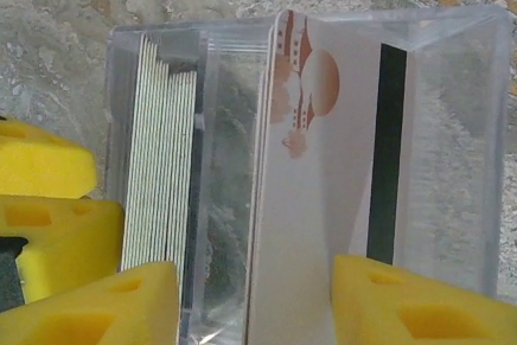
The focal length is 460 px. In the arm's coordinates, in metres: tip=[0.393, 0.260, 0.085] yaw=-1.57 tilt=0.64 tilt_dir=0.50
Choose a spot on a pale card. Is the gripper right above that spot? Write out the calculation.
Pale card: at (325, 104)
Spot straight below the gripper: (254, 280)
Error right in the image ≈ 0.014 m
Error up in the image ≈ 0.036 m
Image right, in the arm's axes = (cos(yaw), sin(yaw)) = (cos(-1.57), sin(-1.57)) = (0.001, -1.000)
Image up, in the arm's axes = (-sin(yaw), cos(yaw)) = (1.000, 0.001)
Move = error right × image right + error up × image up = 0.014 × (0.001, -1.000) + 0.036 × (1.000, 0.001) = (0.036, -0.014) m
New position = tip + move = (0.393, 0.260) + (0.036, -0.014) = (0.429, 0.246) m
Length of the move = √(0.036² + (-0.014)²) = 0.039 m
Lined up (within 0.02 m)? 0.039 ≥ 0.02, so no
